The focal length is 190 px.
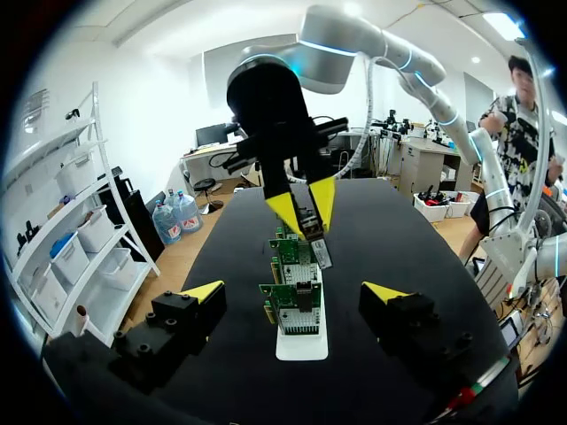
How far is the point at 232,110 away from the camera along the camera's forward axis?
14.6 centimetres

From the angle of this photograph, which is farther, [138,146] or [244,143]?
[138,146]

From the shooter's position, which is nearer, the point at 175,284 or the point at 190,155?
the point at 175,284

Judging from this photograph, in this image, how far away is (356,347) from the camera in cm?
22.6

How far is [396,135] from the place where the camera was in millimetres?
1807

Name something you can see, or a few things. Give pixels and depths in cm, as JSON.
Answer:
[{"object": "module", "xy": [318, 247], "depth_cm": 15.4}]

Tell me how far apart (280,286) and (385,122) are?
8.682 ft

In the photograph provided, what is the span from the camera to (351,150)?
6.973 ft

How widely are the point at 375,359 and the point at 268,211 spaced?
1.729ft

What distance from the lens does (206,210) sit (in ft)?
7.48

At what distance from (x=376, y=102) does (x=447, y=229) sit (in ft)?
7.24

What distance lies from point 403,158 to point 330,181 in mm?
2263

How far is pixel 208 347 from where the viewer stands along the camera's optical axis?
0.780 ft

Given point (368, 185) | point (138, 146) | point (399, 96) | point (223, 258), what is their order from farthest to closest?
point (399, 96) > point (138, 146) > point (368, 185) > point (223, 258)

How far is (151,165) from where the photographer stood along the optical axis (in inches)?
71.04

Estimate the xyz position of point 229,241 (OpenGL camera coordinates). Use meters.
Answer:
(-0.176, -0.070, -0.498)

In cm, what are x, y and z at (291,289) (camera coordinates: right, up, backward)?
(-0.1, -7.6, -18.2)

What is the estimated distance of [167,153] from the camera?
2.12 m
